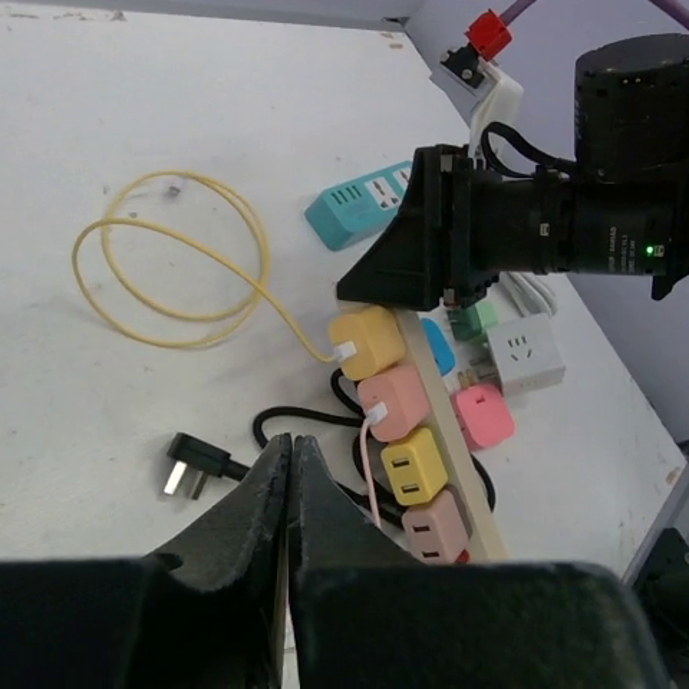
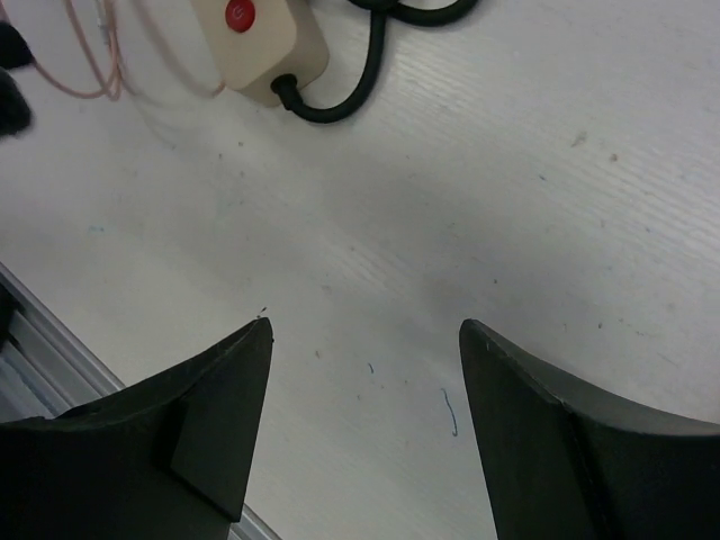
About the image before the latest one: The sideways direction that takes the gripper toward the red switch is right.
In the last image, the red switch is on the left.
